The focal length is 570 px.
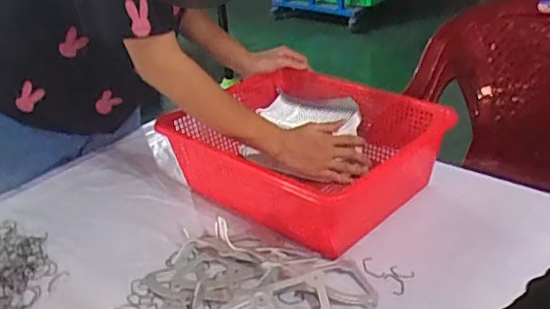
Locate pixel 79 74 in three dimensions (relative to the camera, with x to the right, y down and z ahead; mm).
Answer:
(-334, -137, 981)

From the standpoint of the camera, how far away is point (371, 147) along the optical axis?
947 millimetres

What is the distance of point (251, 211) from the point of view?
2.742 ft

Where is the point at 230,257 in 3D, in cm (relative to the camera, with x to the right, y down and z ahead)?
(-6.0, 13.9, 77.7)

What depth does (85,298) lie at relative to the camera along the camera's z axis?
758 mm

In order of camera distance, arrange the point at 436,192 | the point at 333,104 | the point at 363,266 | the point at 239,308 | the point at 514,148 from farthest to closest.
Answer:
the point at 514,148, the point at 333,104, the point at 436,192, the point at 363,266, the point at 239,308

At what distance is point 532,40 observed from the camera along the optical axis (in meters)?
1.246

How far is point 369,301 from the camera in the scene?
699mm

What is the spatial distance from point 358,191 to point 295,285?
0.141 metres

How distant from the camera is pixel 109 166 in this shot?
1044 millimetres

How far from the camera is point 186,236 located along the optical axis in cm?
80.4

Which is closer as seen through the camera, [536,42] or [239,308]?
[239,308]

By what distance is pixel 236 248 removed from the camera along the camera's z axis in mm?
784

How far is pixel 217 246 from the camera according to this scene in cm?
79.2

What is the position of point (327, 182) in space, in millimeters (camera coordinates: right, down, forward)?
(86, 45, 927)

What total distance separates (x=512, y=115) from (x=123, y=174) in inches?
33.35

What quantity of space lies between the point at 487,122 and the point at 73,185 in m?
0.899

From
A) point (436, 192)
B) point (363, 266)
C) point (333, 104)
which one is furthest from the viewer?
point (333, 104)

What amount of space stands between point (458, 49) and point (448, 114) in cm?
48.6

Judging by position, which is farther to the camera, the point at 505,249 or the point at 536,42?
the point at 536,42

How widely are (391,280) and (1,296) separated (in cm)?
51.2

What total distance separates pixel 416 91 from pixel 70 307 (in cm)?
85.2
